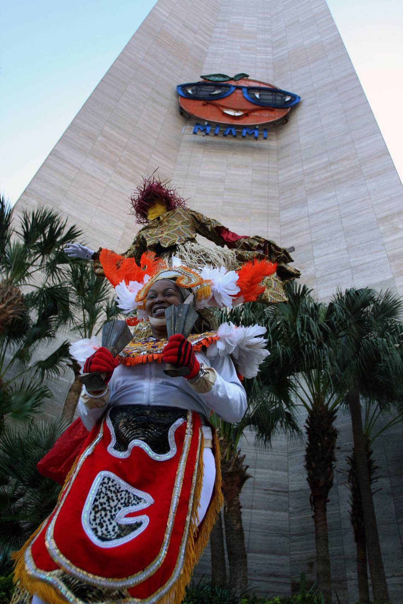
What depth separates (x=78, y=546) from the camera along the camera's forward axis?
218 cm

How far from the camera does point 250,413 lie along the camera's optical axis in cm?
817

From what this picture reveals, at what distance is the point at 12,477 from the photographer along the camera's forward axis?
6.08 meters

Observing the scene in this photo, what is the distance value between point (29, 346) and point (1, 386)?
0.98m

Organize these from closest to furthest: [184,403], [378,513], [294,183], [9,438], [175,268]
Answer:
[184,403] → [175,268] → [9,438] → [378,513] → [294,183]

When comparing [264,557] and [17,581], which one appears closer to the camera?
[17,581]

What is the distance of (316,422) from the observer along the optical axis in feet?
27.0

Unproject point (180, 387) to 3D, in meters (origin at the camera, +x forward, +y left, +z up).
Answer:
(2.88, 0.11, -0.45)

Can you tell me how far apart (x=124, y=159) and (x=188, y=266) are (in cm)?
1276

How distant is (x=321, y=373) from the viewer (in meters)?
8.66

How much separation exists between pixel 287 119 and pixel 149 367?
17482mm

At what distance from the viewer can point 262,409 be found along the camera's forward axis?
25.5 feet

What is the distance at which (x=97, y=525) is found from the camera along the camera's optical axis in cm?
228

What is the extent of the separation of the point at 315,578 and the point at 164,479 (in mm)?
7767

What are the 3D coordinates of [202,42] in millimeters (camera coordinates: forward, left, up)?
(22375, -37, 10726)

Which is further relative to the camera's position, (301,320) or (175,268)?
(301,320)

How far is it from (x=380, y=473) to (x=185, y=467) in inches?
319

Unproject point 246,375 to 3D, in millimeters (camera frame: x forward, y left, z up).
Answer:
(3355, -277, -459)

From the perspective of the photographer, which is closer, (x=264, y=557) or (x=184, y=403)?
(x=184, y=403)

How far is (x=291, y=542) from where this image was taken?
959 centimetres

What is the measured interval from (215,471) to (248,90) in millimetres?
18988

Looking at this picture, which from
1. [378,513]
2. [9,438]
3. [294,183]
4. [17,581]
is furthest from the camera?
[294,183]

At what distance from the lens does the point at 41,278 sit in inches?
465
